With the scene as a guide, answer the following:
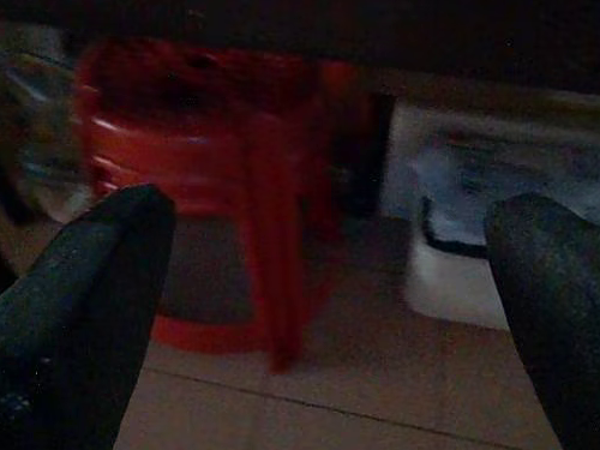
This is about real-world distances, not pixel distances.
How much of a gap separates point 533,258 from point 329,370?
76.1cm

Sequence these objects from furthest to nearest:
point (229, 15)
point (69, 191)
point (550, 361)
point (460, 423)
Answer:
point (69, 191), point (460, 423), point (229, 15), point (550, 361)

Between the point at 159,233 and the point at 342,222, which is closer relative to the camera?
the point at 159,233

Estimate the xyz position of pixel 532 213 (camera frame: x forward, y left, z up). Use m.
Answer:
(0.087, -0.042, 0.002)

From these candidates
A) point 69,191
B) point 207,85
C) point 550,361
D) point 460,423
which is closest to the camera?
point 550,361

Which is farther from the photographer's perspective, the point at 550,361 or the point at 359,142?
the point at 359,142

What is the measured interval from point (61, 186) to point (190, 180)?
562mm

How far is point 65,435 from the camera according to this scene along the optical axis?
0.063m

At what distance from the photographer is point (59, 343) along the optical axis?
2.36 inches

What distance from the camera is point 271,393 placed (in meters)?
0.788

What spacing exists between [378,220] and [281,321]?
364 millimetres

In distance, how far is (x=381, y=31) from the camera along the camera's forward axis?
246mm

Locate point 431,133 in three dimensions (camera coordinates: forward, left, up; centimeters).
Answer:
(79.4, -21.9, 15.2)

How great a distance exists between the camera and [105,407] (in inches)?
2.74

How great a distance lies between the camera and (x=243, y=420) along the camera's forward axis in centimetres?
76.5

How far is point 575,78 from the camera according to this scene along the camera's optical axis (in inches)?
9.86

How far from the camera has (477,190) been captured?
2.286 feet

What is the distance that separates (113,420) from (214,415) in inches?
29.67

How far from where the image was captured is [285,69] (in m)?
0.546

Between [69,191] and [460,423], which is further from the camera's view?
[69,191]

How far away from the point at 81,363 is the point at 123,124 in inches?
19.07

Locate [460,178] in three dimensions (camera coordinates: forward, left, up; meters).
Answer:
(0.715, -0.240, 0.070)
